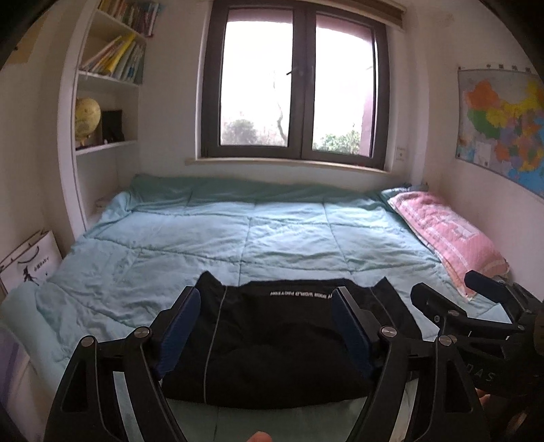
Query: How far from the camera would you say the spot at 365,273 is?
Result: 25.0 in.
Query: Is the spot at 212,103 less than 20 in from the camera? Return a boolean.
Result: False
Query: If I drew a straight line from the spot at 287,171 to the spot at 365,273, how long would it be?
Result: 29.5 in.
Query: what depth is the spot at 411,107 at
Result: 37.2 in.
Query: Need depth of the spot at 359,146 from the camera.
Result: 48.9 in.
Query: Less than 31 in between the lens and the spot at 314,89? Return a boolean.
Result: False
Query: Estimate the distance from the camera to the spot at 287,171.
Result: 46.0 in.
